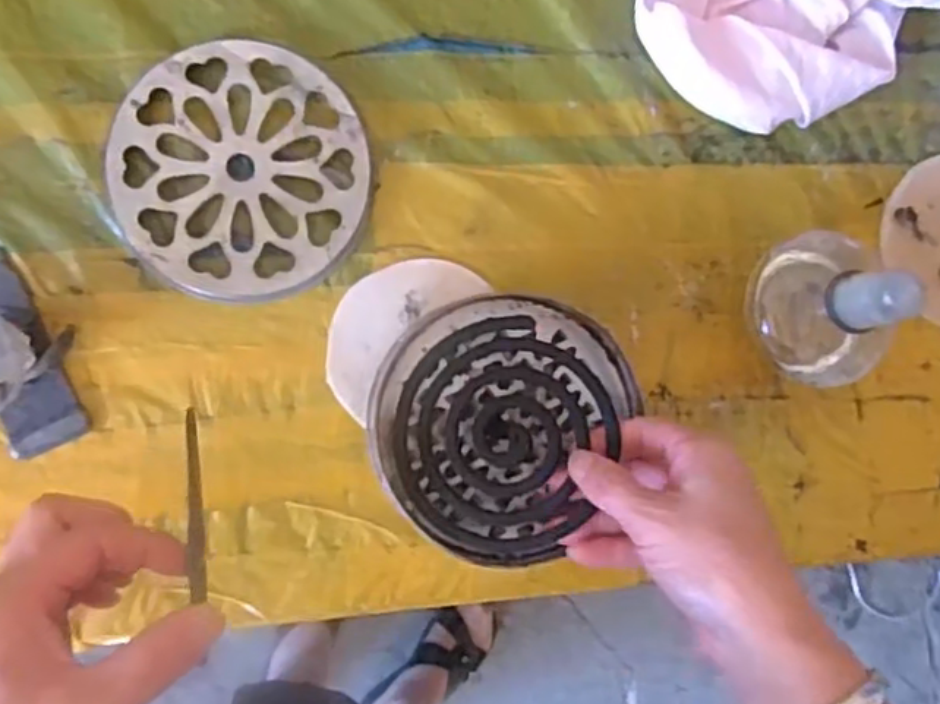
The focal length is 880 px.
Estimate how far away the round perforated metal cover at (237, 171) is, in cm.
48.5
